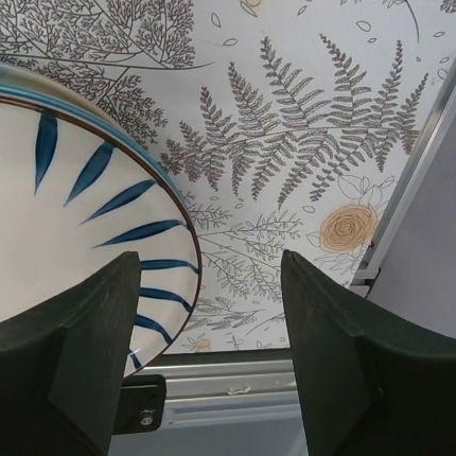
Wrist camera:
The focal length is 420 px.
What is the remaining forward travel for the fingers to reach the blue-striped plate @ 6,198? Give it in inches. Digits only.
1.7
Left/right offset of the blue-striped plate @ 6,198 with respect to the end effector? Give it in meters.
0.094 to the left
